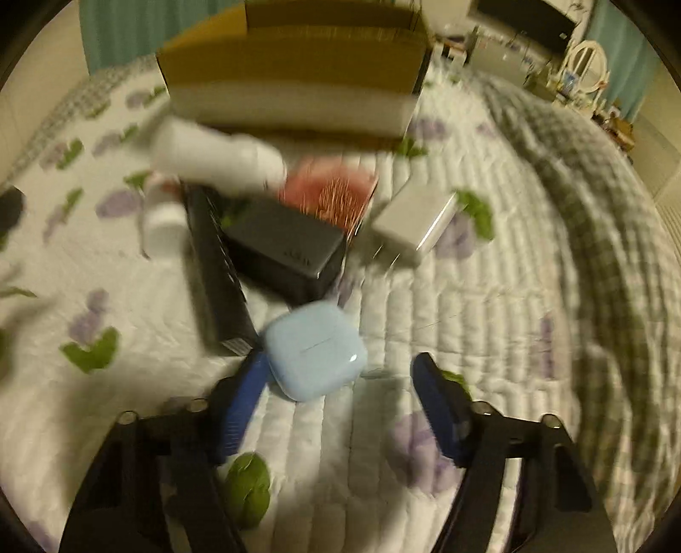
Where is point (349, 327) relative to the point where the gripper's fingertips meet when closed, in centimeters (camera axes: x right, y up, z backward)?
(0.4, 1.6, 0.0)

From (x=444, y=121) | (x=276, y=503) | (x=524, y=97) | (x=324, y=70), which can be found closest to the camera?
(x=276, y=503)

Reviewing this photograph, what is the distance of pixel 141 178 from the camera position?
0.172m

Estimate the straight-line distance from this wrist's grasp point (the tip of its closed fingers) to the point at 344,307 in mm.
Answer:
32

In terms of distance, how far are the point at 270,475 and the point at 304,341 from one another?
0.229 ft

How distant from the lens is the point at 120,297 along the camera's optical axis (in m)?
0.119

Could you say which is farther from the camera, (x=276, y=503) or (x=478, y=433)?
(x=276, y=503)

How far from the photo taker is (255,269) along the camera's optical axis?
0.143 meters

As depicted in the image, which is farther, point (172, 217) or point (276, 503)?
point (172, 217)

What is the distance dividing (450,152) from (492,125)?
0.107 m

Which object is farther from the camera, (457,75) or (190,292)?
(457,75)

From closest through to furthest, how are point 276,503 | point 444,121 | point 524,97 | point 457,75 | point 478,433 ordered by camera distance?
point 478,433
point 276,503
point 444,121
point 524,97
point 457,75

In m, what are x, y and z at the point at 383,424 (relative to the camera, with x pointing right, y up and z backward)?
(0.021, -0.068, -0.115)

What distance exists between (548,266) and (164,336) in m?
0.249

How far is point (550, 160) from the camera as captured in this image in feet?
0.566

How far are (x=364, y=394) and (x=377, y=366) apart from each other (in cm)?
1.7

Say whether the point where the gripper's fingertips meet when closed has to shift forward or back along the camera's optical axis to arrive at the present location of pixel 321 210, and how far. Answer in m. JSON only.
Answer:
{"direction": "forward", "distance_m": 0.046}

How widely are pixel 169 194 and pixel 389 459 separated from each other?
201mm

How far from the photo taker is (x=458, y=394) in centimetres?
8.2

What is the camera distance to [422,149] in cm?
19.9

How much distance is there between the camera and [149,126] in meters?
0.197

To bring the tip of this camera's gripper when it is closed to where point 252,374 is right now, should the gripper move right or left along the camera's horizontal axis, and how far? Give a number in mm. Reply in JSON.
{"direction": "left", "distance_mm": 36}

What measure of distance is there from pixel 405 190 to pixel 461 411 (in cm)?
13.7

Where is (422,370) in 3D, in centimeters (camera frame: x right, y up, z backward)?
(3.4, -3.5, -10.2)

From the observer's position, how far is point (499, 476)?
0.045 m

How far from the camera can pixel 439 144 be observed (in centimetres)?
19.7

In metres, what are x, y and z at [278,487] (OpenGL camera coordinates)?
(-0.029, -0.096, -0.095)
